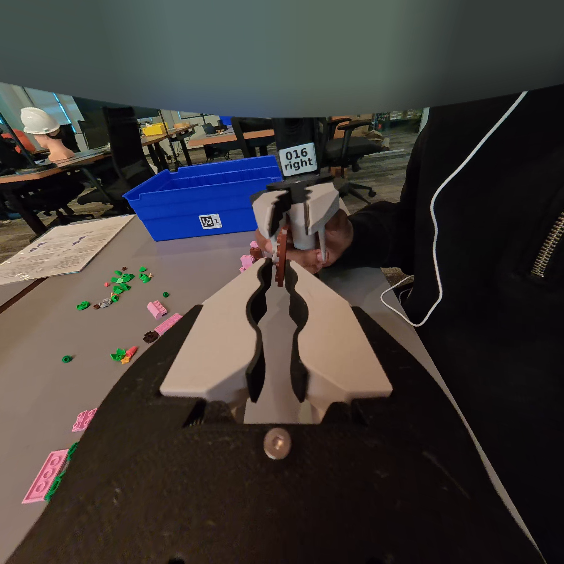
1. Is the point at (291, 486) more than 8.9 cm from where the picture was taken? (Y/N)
N
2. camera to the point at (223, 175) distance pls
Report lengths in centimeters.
about 60.4 cm
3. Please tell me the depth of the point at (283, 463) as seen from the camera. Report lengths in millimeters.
about 47 mm
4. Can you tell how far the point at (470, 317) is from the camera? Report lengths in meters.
about 0.201 m
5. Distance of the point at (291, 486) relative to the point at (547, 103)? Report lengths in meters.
about 0.232 m
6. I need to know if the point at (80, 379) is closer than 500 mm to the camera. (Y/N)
Y
